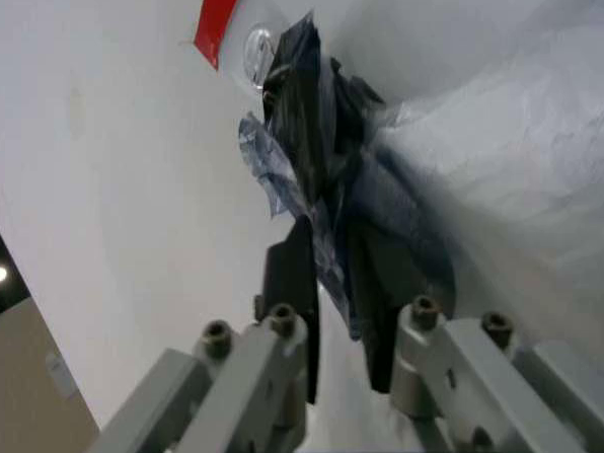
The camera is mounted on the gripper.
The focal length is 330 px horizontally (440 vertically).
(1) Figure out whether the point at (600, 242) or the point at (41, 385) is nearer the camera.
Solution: the point at (600, 242)
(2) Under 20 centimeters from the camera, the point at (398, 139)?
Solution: yes
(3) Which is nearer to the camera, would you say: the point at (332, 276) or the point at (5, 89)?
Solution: the point at (332, 276)
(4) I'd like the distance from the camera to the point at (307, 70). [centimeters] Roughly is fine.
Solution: around 13 centimeters
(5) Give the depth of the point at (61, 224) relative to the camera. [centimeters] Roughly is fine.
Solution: around 50 centimeters
